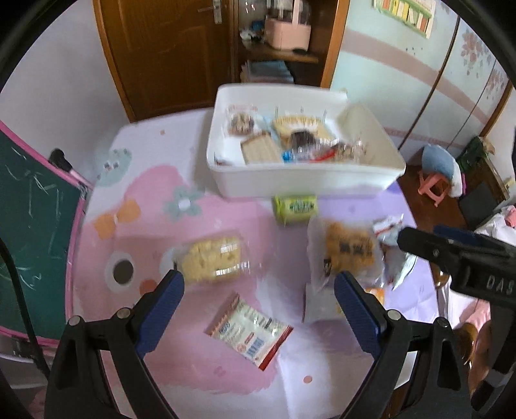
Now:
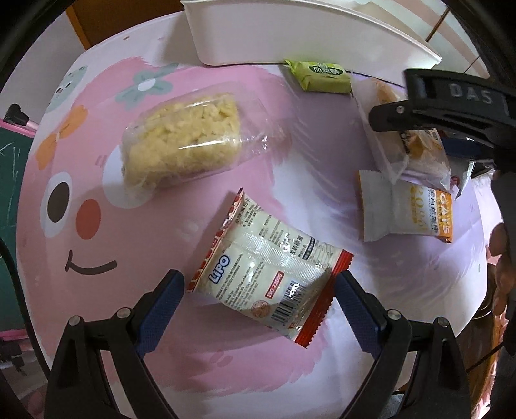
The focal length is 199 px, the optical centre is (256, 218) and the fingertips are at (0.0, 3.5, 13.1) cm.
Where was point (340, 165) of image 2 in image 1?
[295, 280]
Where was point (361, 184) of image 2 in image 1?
[306, 292]
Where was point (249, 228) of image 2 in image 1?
[239, 312]
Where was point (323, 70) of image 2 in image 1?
[299, 208]
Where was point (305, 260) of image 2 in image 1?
[265, 328]
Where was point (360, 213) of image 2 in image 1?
[304, 307]
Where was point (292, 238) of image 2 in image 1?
[259, 318]
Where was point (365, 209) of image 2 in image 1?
[306, 306]
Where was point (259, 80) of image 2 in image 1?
[256, 216]
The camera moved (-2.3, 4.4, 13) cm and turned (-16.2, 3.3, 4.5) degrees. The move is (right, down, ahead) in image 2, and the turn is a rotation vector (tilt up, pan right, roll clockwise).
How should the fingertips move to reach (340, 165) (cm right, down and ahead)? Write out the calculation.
Match in image 1: (295, 280)
Lens distortion: too large to triangulate
Estimated depth ≈ 14.0 cm
Right of the camera ≈ 6.4 cm
Down from the camera ≈ -4.1 cm
From the fingertips = (right, down, depth) - fingertips = (6.4, -4.1, 14.0) - (0.0, 3.5, 13.1) = (6.4, -7.6, 0.9) cm
Between the fingers? no
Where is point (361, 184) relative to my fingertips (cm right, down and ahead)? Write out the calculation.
Match in image 1: (306, 292)
Lens distortion: too large to triangulate
Estimated depth ≈ 13.1 cm
Right of the camera ≈ 7.7 cm
Down from the camera ≈ -2.5 cm
From the fingertips = (right, down, depth) - fingertips = (7.7, -2.5, 13.1) - (0.0, 3.5, 13.1) = (7.7, -6.0, 0.0) cm
Between the fingers? no
